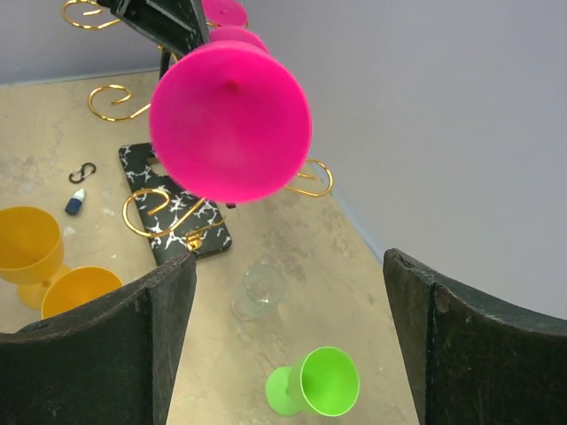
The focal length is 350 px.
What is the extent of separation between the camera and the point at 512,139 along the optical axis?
52.1 centimetres

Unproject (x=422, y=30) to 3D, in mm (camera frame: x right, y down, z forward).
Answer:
(219, -308, 568)

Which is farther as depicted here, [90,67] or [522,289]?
[90,67]

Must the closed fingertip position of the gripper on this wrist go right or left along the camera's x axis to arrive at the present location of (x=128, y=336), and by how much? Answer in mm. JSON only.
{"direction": "left", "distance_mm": 40}

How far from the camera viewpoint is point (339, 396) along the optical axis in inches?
18.56

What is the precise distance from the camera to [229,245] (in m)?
0.657

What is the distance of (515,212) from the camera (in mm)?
551

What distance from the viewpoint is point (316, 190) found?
0.822m

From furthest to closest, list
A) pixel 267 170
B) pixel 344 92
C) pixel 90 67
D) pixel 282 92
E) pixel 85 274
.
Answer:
pixel 90 67 > pixel 344 92 > pixel 85 274 > pixel 267 170 > pixel 282 92

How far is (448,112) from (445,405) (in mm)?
584

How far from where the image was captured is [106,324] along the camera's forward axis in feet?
0.258

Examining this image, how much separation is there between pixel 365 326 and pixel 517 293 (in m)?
0.275

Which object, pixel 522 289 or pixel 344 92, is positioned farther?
pixel 344 92

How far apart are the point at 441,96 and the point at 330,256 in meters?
0.369

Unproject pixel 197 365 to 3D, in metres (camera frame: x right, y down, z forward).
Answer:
(-0.147, 0.235, 0.549)

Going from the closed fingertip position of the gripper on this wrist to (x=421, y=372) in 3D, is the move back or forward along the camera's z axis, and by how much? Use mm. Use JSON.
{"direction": "back", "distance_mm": 42}

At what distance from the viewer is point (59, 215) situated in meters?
0.584

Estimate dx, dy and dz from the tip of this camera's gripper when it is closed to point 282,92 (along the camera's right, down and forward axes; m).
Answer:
(-0.003, -0.079, 0.025)

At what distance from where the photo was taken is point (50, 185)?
0.603 meters

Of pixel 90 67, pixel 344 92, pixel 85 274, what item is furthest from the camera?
pixel 90 67

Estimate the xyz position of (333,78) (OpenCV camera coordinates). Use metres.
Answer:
(0.093, -0.295, 0.736)

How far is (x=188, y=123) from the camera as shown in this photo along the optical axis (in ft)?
0.594

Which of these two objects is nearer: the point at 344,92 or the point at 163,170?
the point at 163,170

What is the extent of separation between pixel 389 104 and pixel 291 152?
53.6cm

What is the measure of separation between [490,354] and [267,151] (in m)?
0.150

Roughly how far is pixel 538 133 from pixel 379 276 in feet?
1.318

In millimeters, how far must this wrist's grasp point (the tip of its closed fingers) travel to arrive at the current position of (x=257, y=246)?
547
